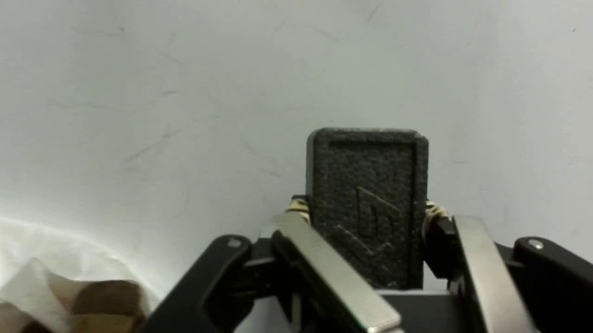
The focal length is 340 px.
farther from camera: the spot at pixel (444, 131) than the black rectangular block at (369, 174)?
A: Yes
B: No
A

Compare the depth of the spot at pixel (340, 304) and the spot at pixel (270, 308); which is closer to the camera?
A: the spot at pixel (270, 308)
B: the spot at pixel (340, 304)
B

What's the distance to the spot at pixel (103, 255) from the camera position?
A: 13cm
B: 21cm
B

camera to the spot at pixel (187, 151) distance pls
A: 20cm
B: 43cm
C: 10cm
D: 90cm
A

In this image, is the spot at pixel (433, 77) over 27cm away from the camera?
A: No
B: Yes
A

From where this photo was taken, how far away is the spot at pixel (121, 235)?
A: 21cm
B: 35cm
A

